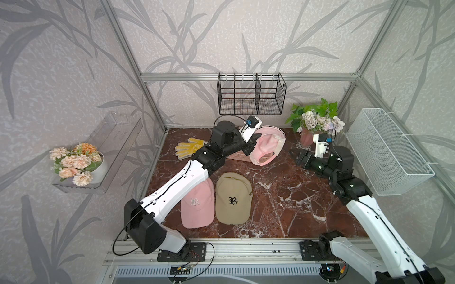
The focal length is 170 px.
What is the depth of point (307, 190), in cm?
93.6
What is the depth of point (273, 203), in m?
0.892
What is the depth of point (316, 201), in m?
0.900
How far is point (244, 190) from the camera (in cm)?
86.2
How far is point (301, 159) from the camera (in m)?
0.645
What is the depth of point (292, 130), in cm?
90.9
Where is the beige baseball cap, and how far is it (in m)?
(233, 192), 0.830 m
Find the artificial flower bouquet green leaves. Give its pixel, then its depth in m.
(323, 116), 0.870 m
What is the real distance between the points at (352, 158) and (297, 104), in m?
0.678
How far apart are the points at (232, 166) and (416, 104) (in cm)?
86.2
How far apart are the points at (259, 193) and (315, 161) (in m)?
0.389
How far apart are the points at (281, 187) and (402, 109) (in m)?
0.634
